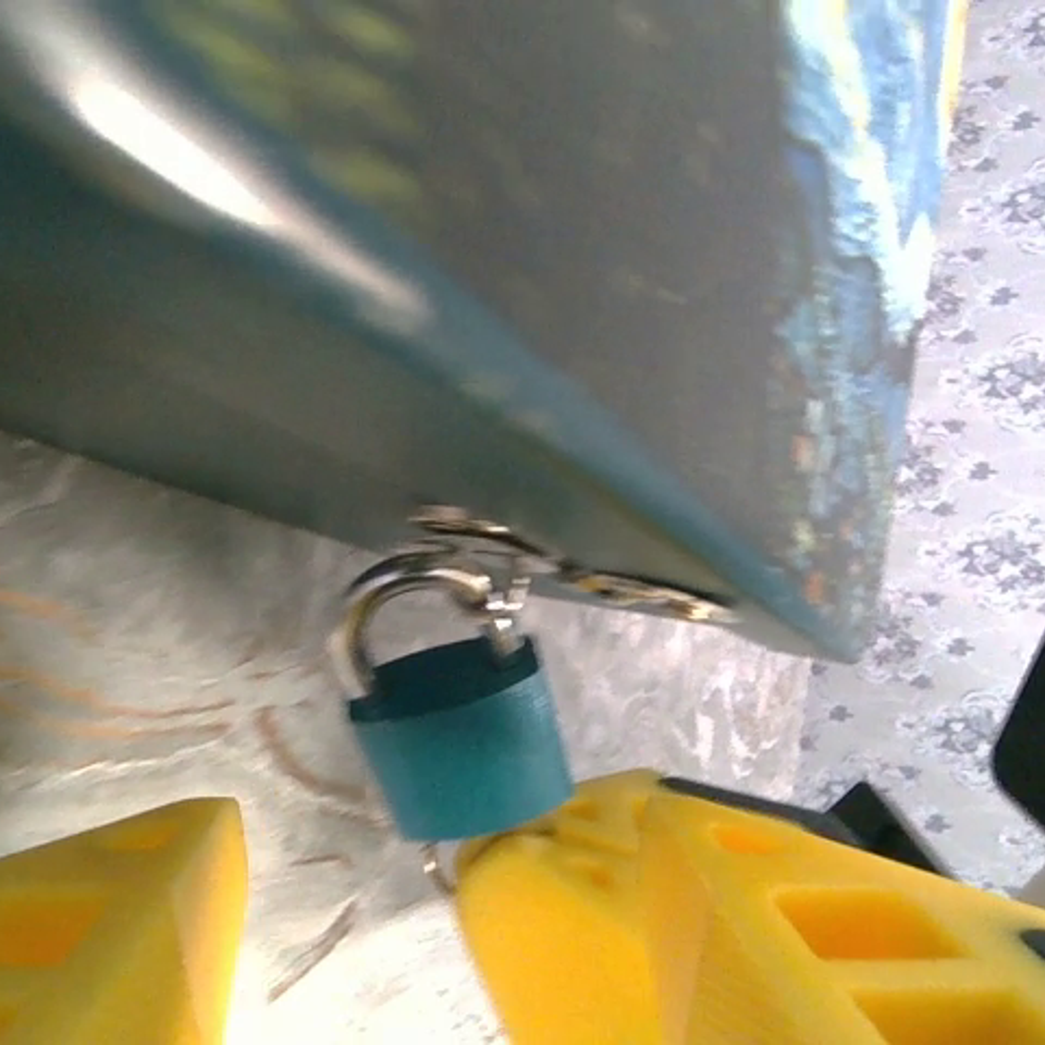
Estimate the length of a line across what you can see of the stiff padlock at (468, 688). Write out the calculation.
Real size ≈ 2.4 cm
Opposite edges: (348, 715), (544, 672)
Size in the image = √((544 - 348)² + (715 - 672)²) = 201 px
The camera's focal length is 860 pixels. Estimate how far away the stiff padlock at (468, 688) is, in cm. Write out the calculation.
Distance = focal length · real size / size in the image = 860 · 2.4 / 201 = 10.3 cm
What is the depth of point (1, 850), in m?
0.098
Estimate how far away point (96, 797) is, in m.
0.109
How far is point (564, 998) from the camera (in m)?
0.112
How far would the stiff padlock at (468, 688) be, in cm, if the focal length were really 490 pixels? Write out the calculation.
Distance = focal length · real size / size in the image = 490 · 2.4 / 201 = 5.9 cm
